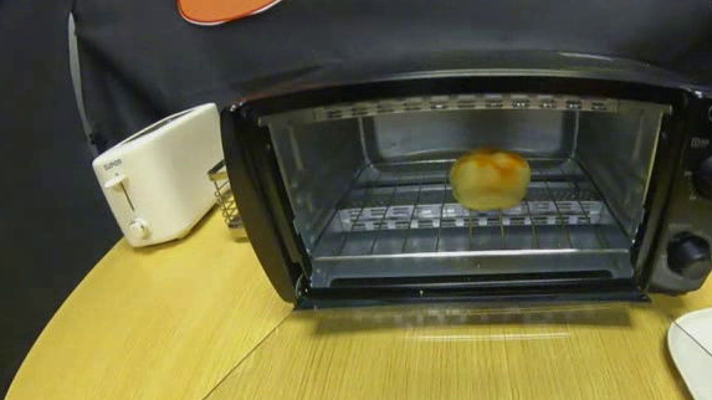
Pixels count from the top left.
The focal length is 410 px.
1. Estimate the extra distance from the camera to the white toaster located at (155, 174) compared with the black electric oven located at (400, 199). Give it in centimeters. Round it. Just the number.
6
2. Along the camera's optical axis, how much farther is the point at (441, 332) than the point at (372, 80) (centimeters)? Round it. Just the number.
5
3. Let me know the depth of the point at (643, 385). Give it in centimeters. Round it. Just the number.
17
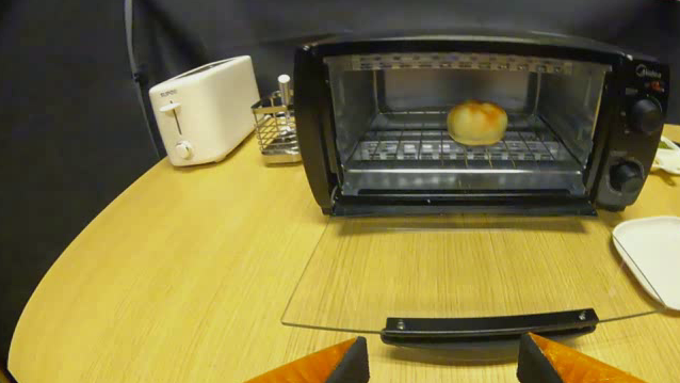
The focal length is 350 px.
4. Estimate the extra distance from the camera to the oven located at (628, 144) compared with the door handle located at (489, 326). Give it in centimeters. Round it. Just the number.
4
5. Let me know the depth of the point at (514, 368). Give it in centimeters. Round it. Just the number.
17
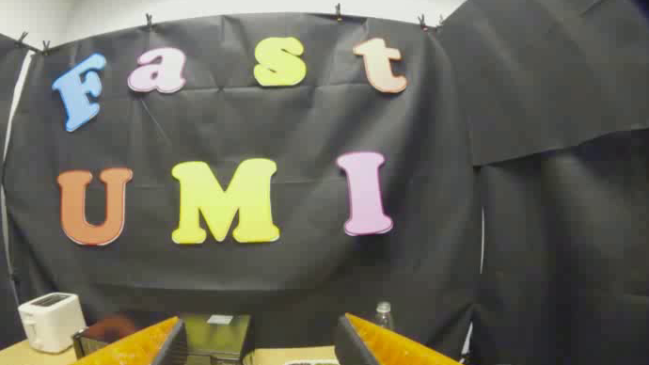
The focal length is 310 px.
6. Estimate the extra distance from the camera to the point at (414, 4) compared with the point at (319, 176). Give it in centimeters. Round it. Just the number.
34
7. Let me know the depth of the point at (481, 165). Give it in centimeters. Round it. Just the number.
106
